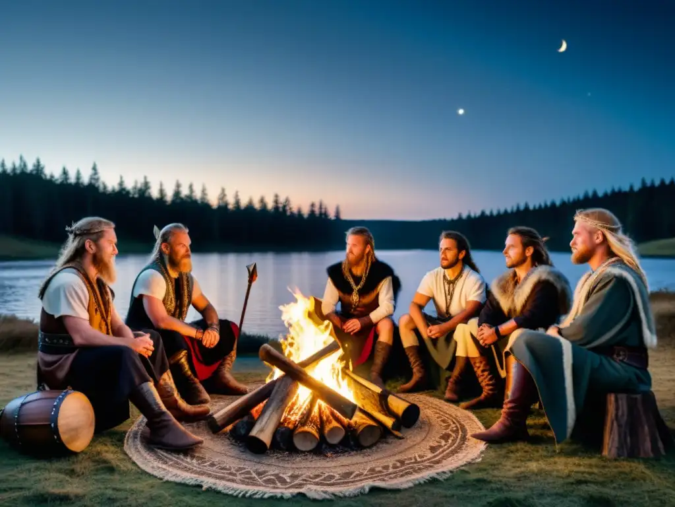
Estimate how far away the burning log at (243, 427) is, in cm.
453.1
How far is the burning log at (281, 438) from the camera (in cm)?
430.5
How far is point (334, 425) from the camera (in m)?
4.332
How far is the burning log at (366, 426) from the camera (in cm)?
435.2
